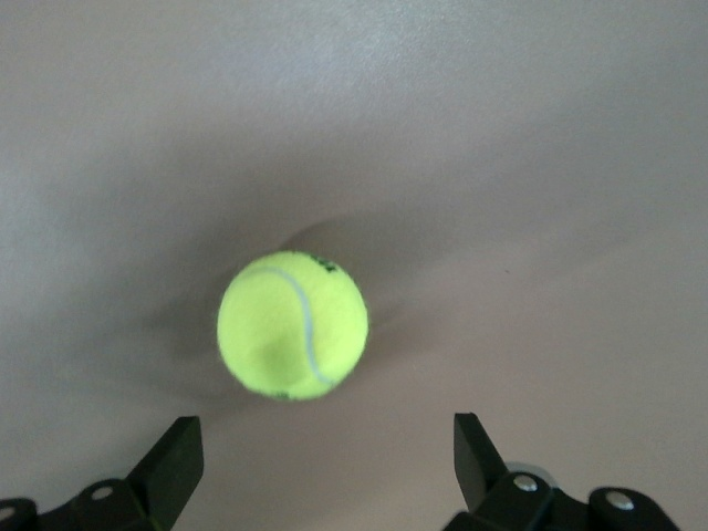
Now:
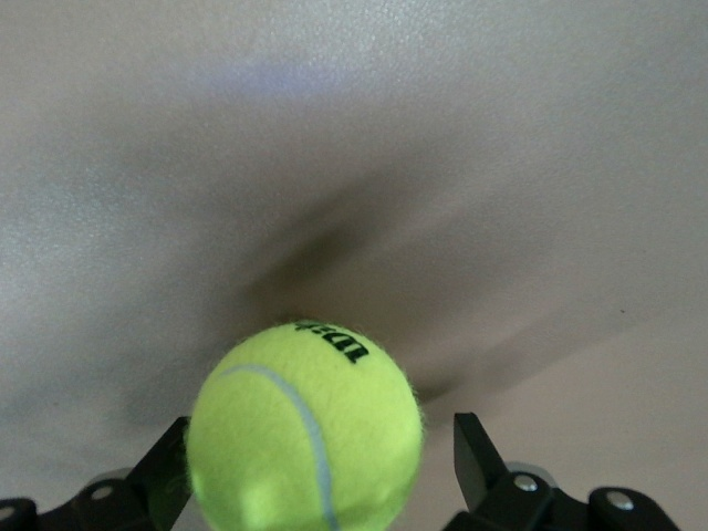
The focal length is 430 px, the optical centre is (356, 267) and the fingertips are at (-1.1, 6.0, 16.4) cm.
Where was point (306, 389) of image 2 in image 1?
[301, 280]
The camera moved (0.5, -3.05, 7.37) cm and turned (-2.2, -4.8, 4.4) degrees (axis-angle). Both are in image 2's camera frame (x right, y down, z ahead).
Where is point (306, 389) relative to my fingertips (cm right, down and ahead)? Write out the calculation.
Same point in image 1: (301, 280)
Lens distortion: small
With the camera's turn undone = (301, 280) rotated by (2.2, 4.8, -4.4) degrees = (338, 266)
Parallax in y = 266 - 389 = -123 px
Pixels from centre = 266 - 267 = -1 px
Depth = (focal length * move down - pixels from centre * move ahead) / parallax = (430 * (-3.05) - (-1) * 7.37) / (-123) = (-1311.5 - (-7.37)) / (-123) = -1304.13 / (-123) = 10.6 cm
Right of the camera = (x - centre x) * depth / focal length = (306 - 356) * 10.6 / 430 = -1.2 cm
Down from the camera = (y - centre y) * depth / focal length = (389 - 267) * 10.6 / 430 = 3.0 cm
Offset = (right, down, depth) - fingertips = (-1.2, 3.0, 10.6) - (-1.1, 6.0, 16.4) = (-0.1, -3.0, -5.8) cm
Between the fingers? no
